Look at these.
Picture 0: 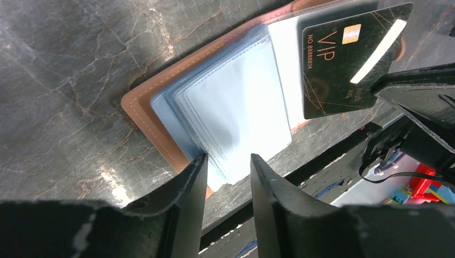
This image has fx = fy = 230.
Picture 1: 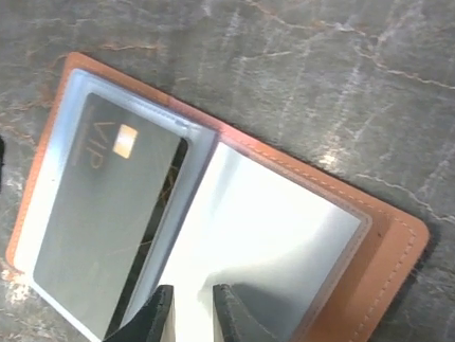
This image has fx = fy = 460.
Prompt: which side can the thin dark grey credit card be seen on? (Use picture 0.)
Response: right

